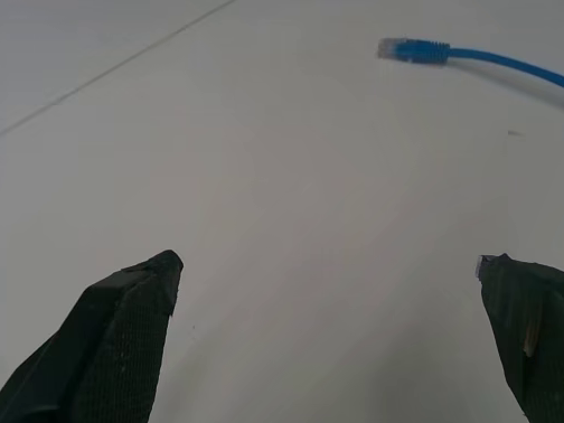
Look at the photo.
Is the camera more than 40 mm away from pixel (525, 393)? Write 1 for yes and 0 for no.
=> 1
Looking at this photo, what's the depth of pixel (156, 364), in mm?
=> 85 mm.
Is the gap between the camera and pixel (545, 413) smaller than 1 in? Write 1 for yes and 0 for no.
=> 0
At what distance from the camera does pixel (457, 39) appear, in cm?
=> 28.4 cm.
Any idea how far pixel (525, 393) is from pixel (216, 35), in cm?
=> 30.6 cm.
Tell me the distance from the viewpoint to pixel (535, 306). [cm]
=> 7.5 cm.
